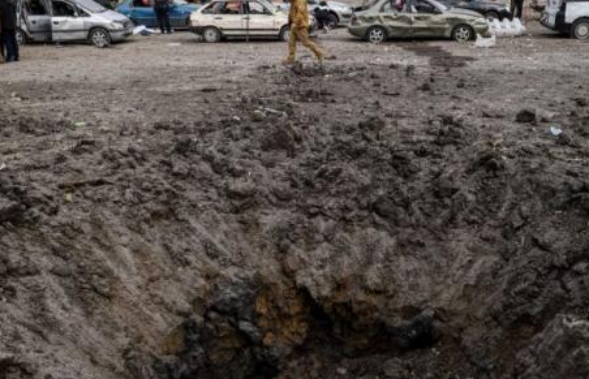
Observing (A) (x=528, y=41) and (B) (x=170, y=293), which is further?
(A) (x=528, y=41)

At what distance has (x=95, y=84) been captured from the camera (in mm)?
11380

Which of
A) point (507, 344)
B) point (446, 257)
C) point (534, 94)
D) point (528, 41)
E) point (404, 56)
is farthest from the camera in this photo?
point (528, 41)

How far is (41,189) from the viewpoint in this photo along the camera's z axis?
5.82m

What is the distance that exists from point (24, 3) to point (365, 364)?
16394 millimetres

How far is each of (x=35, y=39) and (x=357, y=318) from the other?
15.6m

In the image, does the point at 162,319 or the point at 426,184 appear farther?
the point at 426,184

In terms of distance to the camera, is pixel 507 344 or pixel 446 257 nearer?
pixel 507 344

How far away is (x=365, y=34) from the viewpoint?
1802cm

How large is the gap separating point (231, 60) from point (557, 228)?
33.8 ft

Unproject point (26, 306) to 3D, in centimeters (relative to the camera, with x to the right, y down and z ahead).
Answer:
(-203, 89, 454)

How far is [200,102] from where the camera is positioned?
31.2 ft

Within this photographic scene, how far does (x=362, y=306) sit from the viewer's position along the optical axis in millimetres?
6153

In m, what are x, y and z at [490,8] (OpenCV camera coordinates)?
(6.41, -5.90, 20.24)

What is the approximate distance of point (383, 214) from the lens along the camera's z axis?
6.51 m

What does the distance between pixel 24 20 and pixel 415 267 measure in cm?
1585

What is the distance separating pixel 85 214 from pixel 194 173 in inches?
54.9

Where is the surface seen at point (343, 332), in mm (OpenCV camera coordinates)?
(515, 1512, 6322)

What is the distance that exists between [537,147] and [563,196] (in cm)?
136

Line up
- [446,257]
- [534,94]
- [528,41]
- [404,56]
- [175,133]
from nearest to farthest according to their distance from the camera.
1. [446,257]
2. [175,133]
3. [534,94]
4. [404,56]
5. [528,41]

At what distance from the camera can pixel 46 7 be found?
17942 millimetres

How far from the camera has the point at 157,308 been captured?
18.1 ft

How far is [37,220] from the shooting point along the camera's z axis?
5.41m
